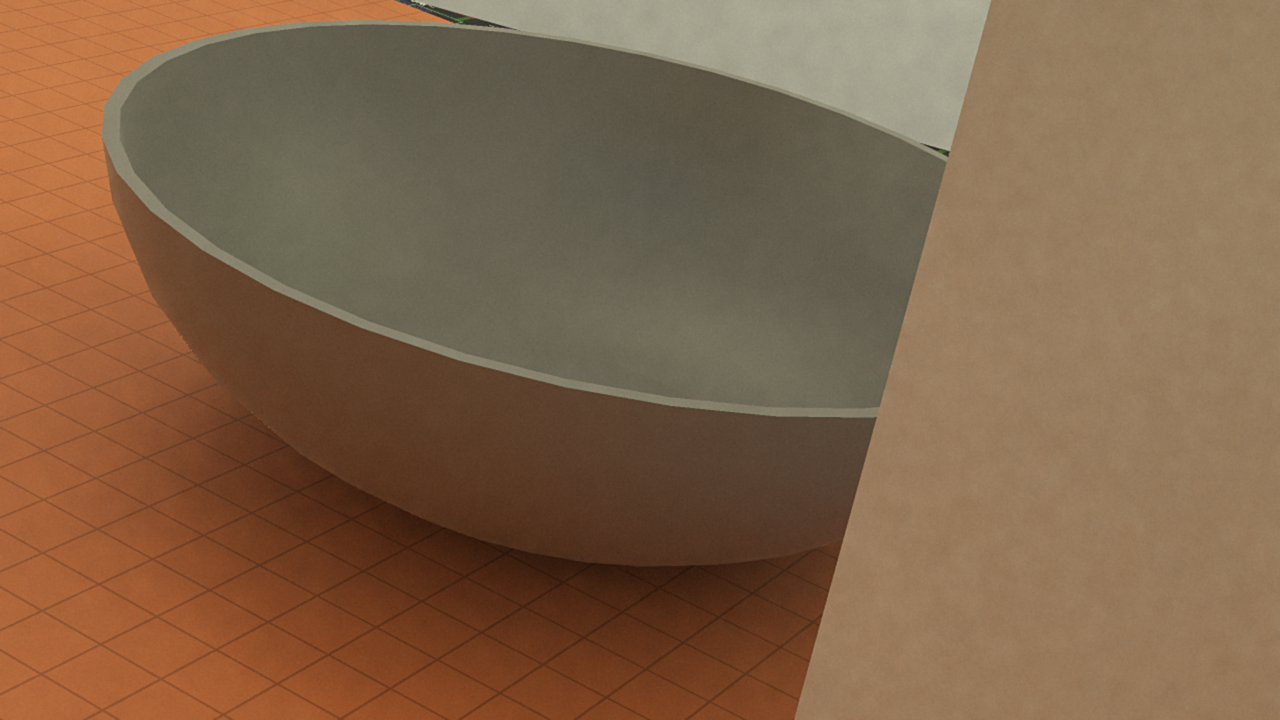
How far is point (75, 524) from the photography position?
37.8 centimetres

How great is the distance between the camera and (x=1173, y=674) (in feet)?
0.619

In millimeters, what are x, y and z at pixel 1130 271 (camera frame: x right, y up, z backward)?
(41, 7, -187)

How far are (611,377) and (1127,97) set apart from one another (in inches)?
11.29

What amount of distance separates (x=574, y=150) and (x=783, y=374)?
0.074 m

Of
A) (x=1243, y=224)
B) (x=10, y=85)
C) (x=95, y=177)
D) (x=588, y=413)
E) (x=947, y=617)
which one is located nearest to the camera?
(x=1243, y=224)

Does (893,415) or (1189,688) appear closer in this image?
(1189,688)

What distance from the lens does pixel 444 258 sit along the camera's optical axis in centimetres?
48.4

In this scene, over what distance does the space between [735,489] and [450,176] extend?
166 millimetres

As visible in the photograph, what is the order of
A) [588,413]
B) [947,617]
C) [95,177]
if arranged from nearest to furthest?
[947,617] → [588,413] → [95,177]

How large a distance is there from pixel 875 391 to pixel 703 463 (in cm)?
12.3

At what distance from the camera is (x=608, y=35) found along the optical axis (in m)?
3.986

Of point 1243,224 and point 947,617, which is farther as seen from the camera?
point 947,617

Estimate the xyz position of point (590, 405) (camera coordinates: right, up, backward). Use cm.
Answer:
(-0.7, -0.7, -33.4)

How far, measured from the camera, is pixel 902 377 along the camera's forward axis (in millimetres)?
209

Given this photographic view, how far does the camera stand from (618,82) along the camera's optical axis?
50.3 cm

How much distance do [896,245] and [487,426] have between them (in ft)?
0.539

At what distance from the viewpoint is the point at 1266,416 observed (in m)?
0.179

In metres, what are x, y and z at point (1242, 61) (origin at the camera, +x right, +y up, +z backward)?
(0.048, 0.024, -0.177)

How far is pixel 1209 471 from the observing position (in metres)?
0.184

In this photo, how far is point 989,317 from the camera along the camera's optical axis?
0.657 feet

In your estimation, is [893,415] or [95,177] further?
[95,177]

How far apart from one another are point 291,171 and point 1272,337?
0.317 meters
